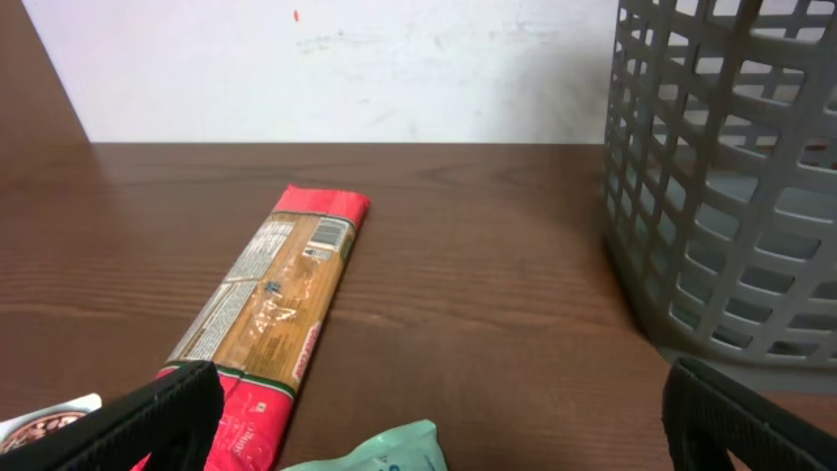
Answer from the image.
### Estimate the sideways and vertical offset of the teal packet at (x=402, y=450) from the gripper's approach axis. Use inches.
Left 0.3in; down 4.6in.

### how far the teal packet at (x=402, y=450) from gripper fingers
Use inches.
5.4in.

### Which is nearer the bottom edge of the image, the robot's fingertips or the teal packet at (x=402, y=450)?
The teal packet at (x=402, y=450).

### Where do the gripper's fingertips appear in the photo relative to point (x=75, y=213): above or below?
Below.

